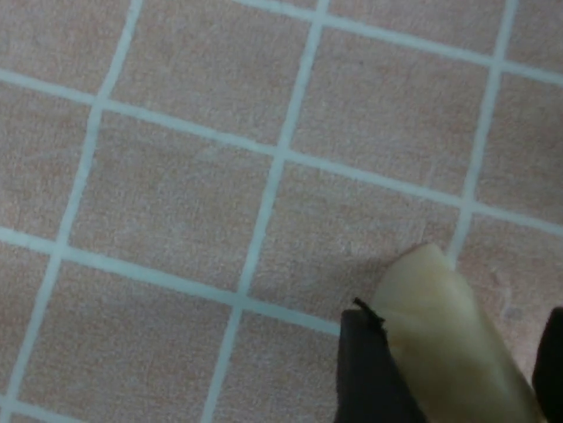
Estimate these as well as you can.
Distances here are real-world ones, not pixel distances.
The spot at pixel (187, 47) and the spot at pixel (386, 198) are 66mm apart.
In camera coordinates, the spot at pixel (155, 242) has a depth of 135mm.
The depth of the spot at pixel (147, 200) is 136mm.
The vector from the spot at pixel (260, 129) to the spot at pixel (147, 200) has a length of 35mm.
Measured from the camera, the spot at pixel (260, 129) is 139mm away.
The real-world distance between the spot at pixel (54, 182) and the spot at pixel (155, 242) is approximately 31mm.
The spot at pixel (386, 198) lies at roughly 138mm from the camera.
